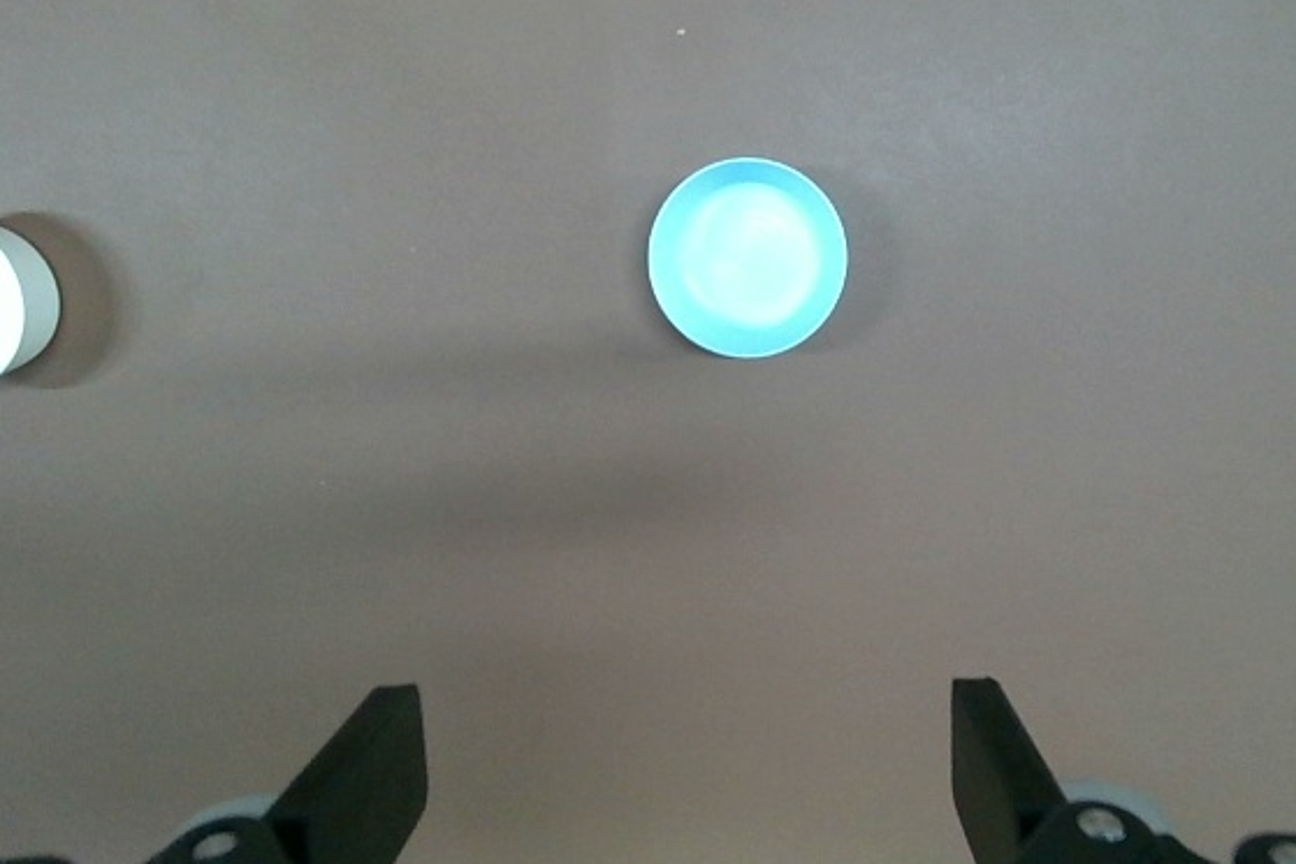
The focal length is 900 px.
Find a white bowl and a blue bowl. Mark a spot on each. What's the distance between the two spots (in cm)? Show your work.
White bowl: pixel (19, 299), depth ≈ 55.4 cm
Blue bowl: pixel (747, 258), depth ≈ 57.6 cm
Gap in the image plane ≈ 45.5 cm
Depth gap = 57.6 - 55.4 = 2.2 cm
Distance = √(gap in the image plane² + depth gap²) = √(45.5² + 2.2²) = 45.6 cm
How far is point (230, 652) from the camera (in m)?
0.649
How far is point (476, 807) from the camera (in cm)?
65.9
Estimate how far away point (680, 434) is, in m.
0.607
